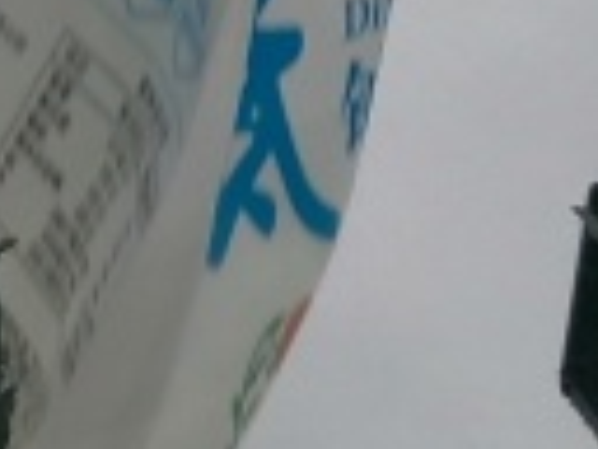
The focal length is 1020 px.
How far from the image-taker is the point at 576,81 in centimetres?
40.7

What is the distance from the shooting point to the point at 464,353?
0.27 m

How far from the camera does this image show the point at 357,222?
0.29 metres

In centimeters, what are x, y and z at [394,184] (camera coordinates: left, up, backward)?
(-2.9, 1.2, -31.5)

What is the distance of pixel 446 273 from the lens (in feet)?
0.96

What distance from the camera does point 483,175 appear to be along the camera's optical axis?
13.29 inches

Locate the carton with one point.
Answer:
(165, 166)

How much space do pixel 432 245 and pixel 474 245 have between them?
0.61 inches

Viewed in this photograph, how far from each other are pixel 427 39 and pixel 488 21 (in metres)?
0.04

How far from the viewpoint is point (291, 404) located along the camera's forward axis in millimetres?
238

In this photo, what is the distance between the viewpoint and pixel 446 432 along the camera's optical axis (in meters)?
0.25

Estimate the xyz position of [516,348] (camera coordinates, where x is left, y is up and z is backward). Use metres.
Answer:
(-0.059, -0.034, -0.282)

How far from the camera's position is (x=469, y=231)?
1.025ft
